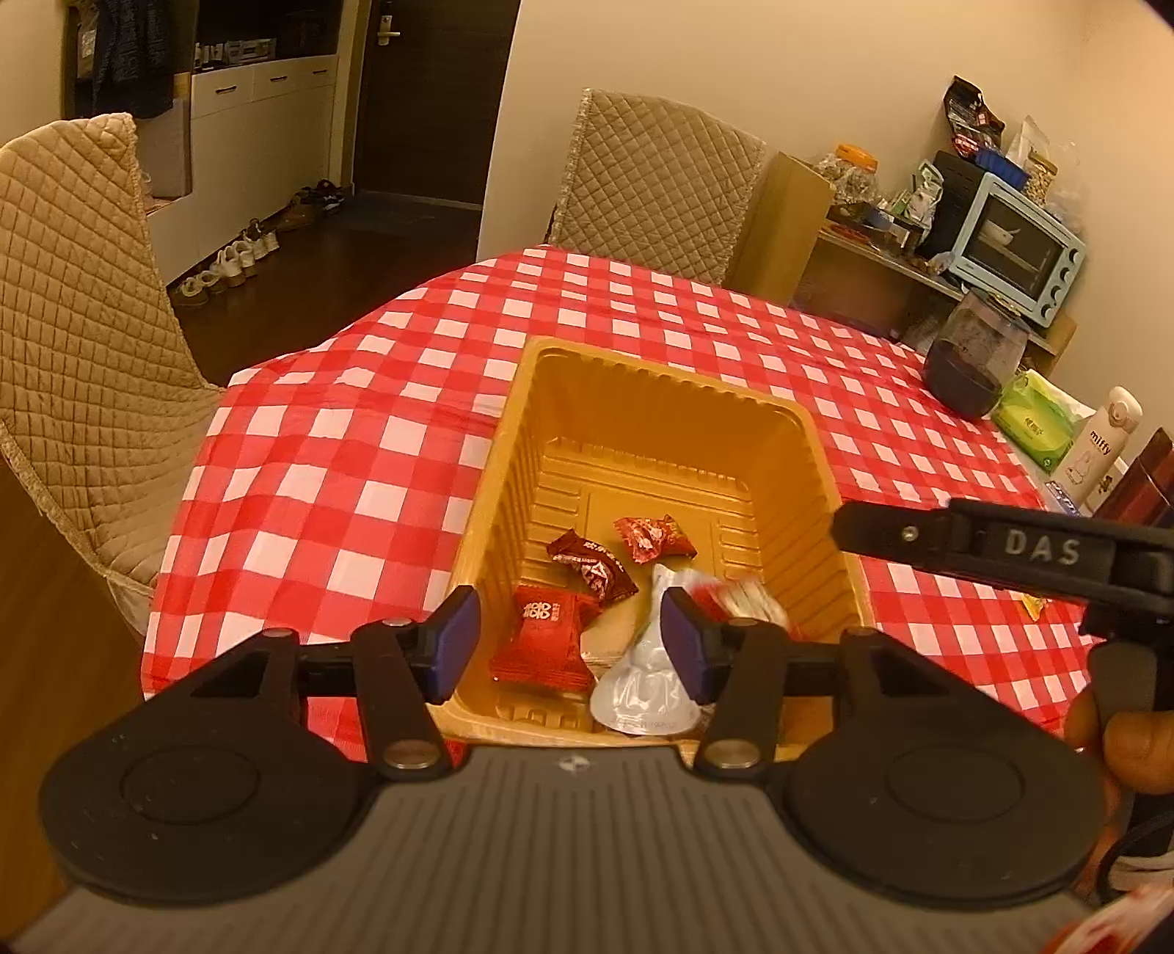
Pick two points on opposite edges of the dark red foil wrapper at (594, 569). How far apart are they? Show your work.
True span ≈ 5.3 cm
Endpoints: (560, 536), (625, 598)
Span in pixels = √((625 - 560)² + (598 - 536)²) = 90 px
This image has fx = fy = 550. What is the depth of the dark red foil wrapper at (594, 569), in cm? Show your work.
Distance = focal length · true span / span in pixels = 550 · 5.3 / 90 = 32.4 cm
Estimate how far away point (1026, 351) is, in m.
1.145
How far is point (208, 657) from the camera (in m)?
0.235
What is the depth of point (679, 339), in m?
0.556
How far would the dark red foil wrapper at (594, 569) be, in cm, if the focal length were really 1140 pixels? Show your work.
Distance = focal length · true span / span in pixels = 1140 · 5.3 / 90 = 67.1 cm
